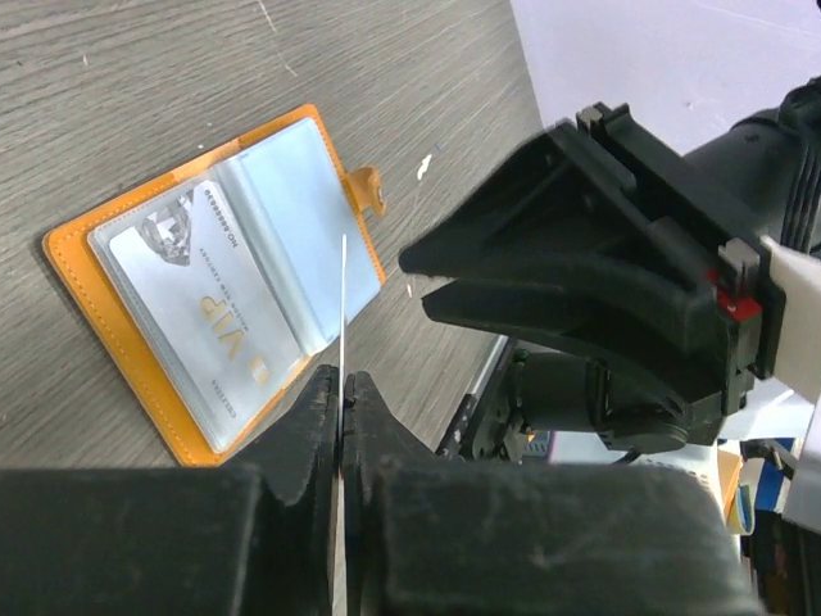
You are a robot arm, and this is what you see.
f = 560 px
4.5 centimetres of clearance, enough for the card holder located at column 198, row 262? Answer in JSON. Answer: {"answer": false}
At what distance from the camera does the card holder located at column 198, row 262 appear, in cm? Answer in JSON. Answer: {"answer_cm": 20.7}
